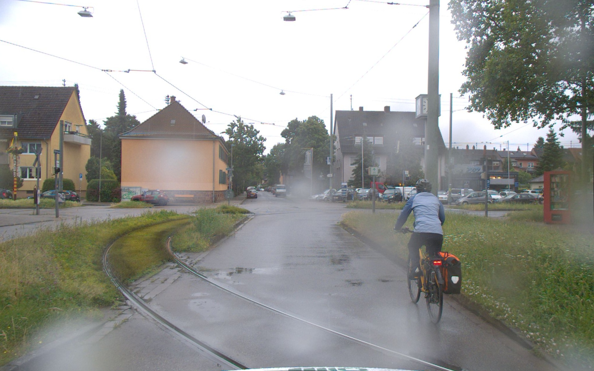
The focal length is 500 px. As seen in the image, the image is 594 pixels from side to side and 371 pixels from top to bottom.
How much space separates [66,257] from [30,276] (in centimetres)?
327

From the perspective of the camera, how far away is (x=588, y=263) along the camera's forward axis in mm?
6935

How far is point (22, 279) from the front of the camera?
19.5ft

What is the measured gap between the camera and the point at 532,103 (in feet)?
85.7

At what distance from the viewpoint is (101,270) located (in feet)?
28.6

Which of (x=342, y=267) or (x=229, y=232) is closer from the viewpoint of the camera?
(x=342, y=267)

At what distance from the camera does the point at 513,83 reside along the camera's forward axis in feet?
75.8

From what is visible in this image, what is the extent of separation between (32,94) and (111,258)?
6020 centimetres

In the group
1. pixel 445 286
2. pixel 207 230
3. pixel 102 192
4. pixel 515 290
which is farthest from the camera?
pixel 102 192

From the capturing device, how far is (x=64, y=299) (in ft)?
19.2

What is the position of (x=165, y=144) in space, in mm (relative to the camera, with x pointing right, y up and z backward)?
(-14753, 3902, -53942)

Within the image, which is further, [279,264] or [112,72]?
[112,72]

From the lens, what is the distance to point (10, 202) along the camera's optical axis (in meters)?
39.4

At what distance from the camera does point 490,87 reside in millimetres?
20555

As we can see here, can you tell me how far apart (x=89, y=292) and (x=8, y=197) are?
1924 inches

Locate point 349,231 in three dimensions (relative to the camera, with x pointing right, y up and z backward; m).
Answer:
(1.89, -1.86, -19.91)

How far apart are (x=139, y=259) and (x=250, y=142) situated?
70107 mm

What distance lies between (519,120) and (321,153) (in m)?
43.0

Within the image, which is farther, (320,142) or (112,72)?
(320,142)

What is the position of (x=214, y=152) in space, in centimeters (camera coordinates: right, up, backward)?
(-954, 314, -5449)

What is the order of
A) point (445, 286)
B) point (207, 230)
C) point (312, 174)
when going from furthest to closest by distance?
point (312, 174)
point (207, 230)
point (445, 286)

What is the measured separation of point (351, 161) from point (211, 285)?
68762mm

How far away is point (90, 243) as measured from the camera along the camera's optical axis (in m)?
12.4
